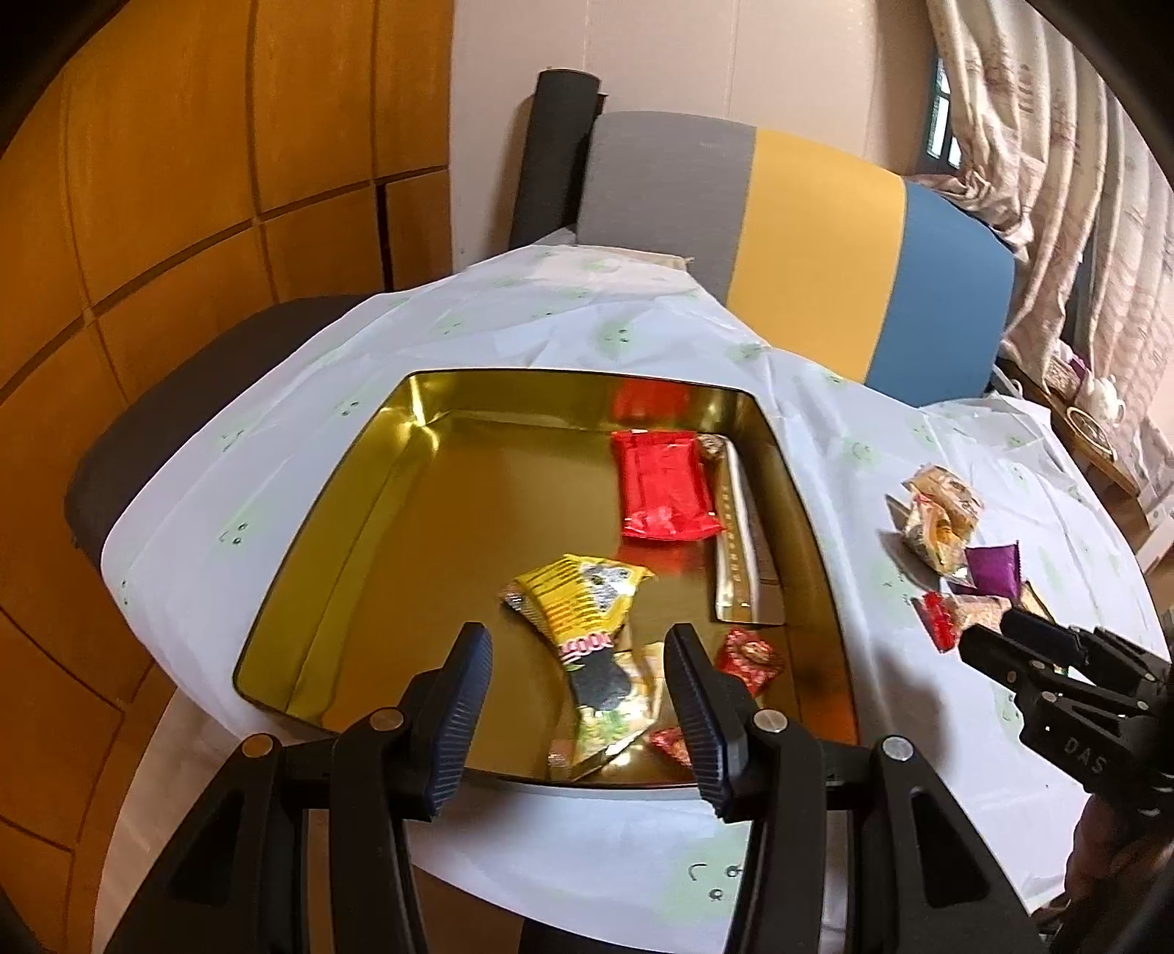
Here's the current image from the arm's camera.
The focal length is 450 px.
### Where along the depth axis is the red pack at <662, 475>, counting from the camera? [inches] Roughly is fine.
It's about 12 in away.

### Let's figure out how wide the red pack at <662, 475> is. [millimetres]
Roughly 57 mm.

